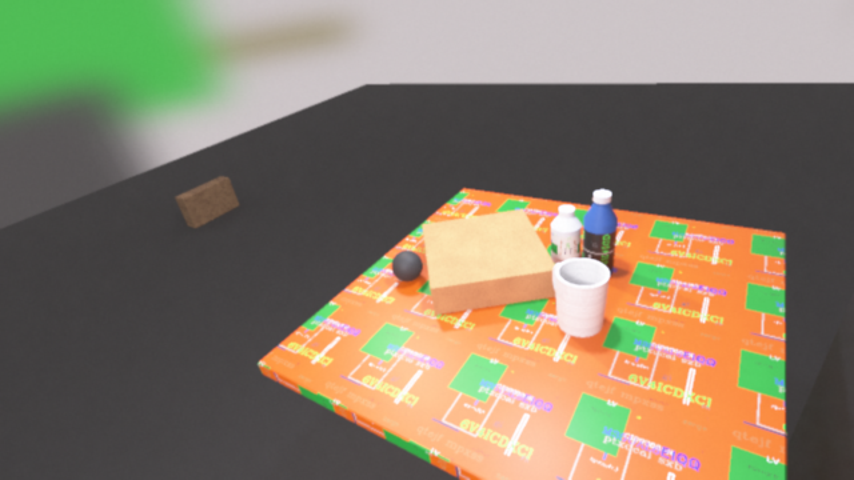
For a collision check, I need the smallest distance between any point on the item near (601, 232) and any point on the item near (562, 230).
0.5 in
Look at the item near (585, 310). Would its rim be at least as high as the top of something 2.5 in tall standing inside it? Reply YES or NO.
YES
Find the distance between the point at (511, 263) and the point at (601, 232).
6.7 in
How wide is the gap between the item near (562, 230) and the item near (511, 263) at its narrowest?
1.1 in
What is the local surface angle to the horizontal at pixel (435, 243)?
0 degrees
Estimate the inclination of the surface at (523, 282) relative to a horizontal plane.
89 degrees
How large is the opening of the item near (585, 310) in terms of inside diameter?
2.9 in
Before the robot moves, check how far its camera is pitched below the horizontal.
30 degrees
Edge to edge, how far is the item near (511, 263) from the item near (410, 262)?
0.4 in
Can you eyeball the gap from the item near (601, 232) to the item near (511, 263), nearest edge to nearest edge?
2.8 in
